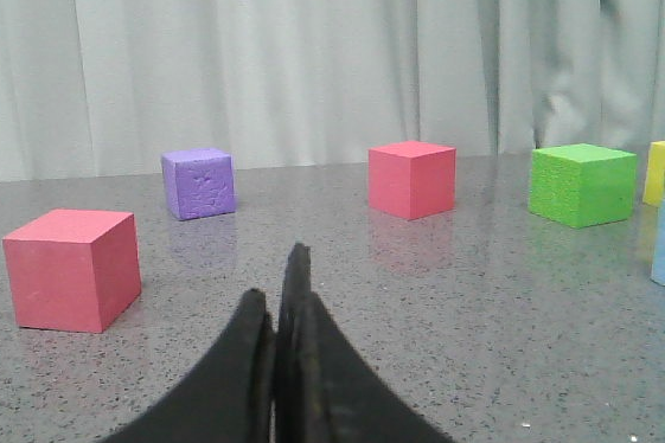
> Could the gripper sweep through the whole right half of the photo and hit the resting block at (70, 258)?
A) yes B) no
B) no
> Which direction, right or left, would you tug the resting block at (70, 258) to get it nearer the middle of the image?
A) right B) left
A) right
